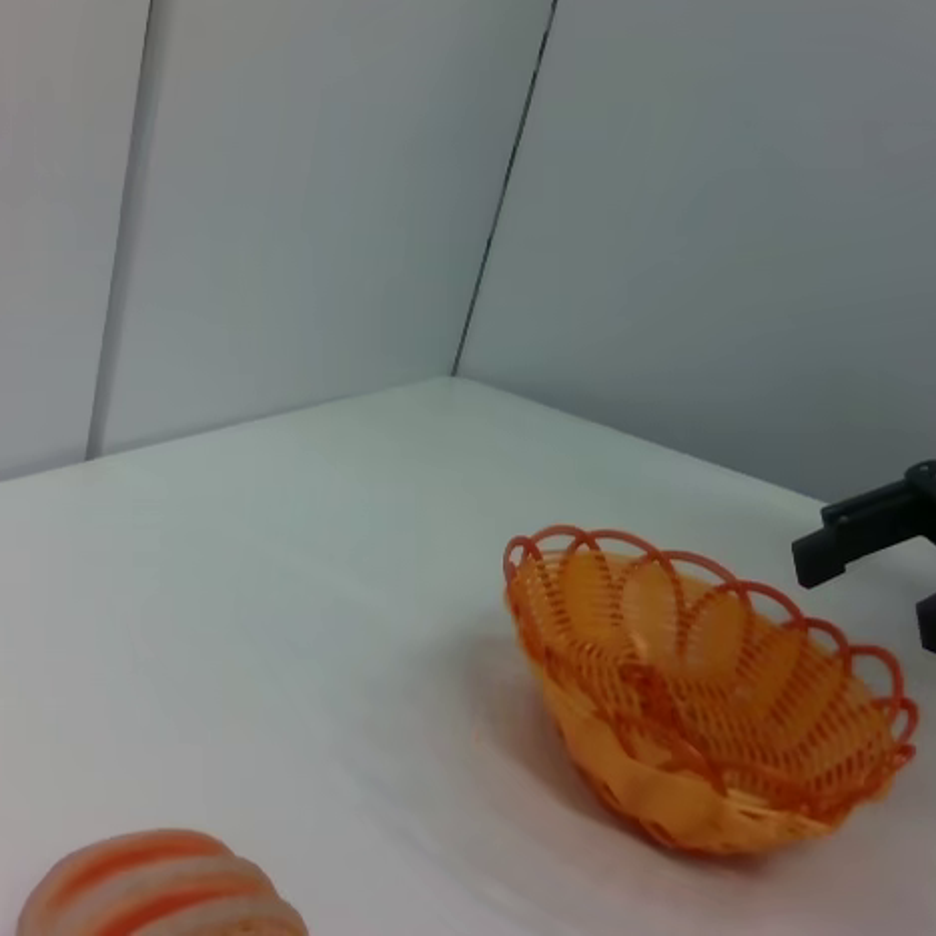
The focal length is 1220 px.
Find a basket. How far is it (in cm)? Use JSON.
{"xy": [722, 724], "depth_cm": 43.6}
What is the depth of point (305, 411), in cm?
73.4
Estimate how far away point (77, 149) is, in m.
0.49
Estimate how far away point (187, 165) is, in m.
0.55
